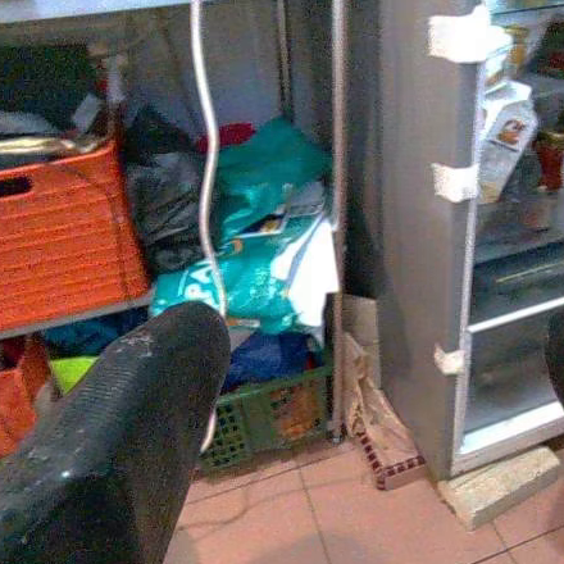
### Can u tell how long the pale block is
21.4 centimeters

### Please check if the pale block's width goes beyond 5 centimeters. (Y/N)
Y

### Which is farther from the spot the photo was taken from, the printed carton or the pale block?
The pale block

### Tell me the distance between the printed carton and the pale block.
57.0 centimeters

